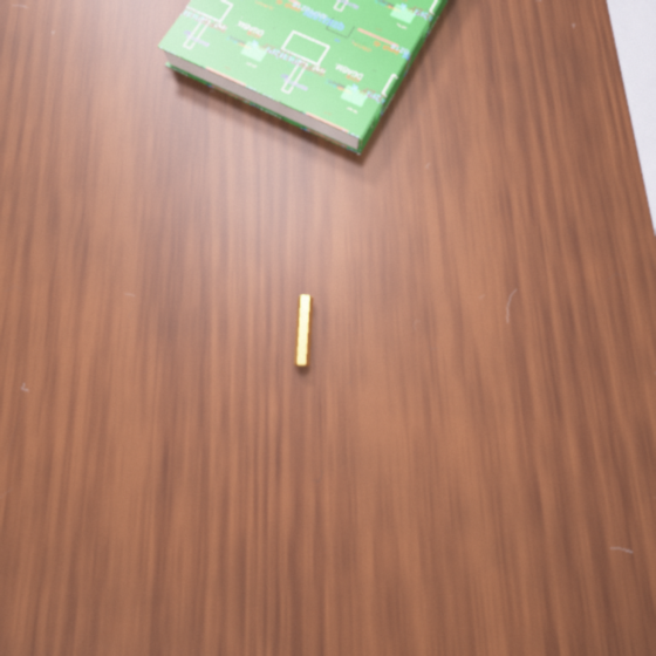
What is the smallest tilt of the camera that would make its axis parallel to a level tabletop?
76 deg
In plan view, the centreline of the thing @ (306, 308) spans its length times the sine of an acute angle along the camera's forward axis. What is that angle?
87 deg
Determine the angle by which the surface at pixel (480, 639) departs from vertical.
90 deg
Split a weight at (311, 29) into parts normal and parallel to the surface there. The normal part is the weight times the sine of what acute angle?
90 deg
